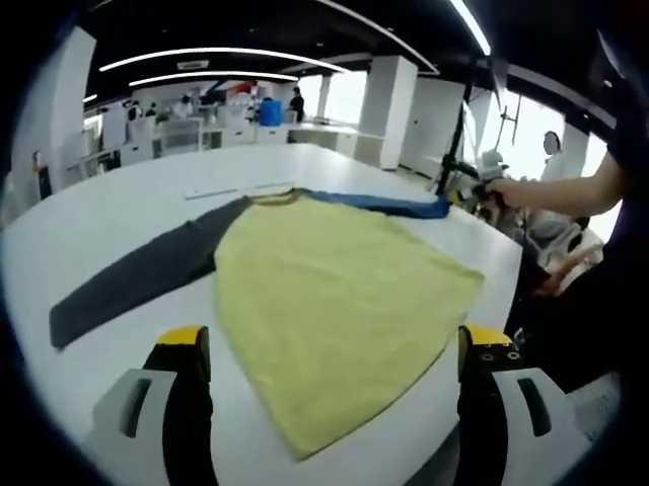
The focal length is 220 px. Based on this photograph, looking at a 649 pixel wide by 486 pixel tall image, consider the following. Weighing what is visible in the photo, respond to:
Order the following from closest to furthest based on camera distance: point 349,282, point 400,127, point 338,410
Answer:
point 338,410 < point 349,282 < point 400,127

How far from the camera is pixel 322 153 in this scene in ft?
3.09

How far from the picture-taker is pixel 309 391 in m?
0.14

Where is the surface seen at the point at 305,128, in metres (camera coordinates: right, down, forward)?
(-0.360, -1.460, 2.532)

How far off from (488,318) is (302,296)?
0.855 ft

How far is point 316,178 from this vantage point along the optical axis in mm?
605

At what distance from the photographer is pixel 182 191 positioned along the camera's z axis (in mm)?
426

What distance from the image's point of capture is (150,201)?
365 millimetres

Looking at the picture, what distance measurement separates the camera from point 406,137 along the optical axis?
4.34m

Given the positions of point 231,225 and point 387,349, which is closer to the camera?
point 387,349

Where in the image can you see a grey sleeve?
(132,278)

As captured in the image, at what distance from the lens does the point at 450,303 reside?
25.5cm

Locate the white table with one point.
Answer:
[111, 214]

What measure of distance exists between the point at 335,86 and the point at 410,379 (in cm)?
627.2

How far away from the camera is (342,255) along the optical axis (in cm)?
31.2

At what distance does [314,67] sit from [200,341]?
6.47 meters

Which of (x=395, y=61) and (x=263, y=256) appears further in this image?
(x=395, y=61)

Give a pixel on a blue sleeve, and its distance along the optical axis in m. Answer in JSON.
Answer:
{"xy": [390, 206], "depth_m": 0.478}

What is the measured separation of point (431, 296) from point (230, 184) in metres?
0.50

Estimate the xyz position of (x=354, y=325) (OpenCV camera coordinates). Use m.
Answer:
(0.022, 0.090, 0.212)
